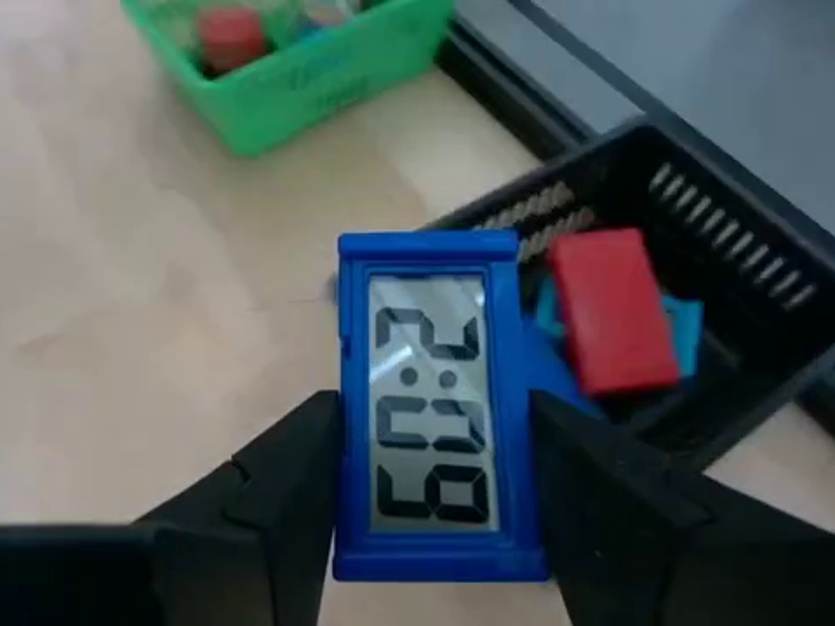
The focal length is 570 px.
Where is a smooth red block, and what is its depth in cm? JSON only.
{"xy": [613, 312], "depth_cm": 21.0}
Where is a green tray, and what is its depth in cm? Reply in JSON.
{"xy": [319, 63], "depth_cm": 25.9}
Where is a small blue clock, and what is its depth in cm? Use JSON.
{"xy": [434, 426], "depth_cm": 9.7}
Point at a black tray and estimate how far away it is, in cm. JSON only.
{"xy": [755, 286], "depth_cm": 21.6}
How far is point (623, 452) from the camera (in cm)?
7.7
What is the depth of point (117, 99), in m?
0.30
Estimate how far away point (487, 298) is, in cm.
10.3
